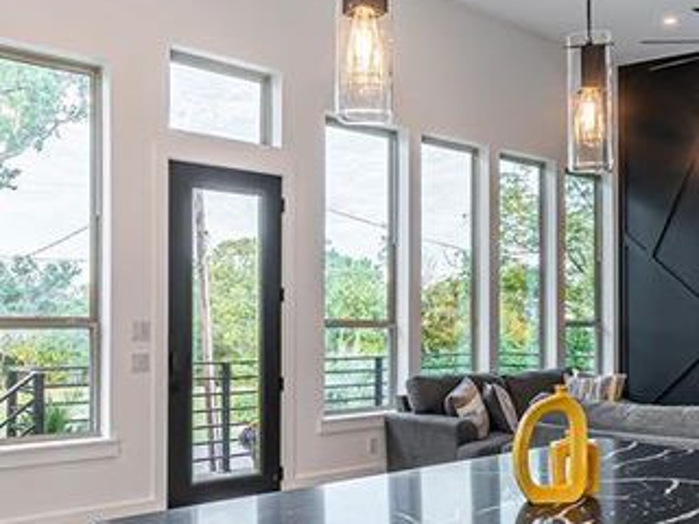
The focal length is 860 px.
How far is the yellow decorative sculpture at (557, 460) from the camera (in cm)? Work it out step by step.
Opposite edges: (561, 386), (560, 508)
True size: about 28.1 cm
Apparent size = sqrt((561 - 560)^2 + (508 - 386)^2) = 122 px
Depth = focal length * true size / apparent size = 860 * 28.1 / 122 = 198.1 cm
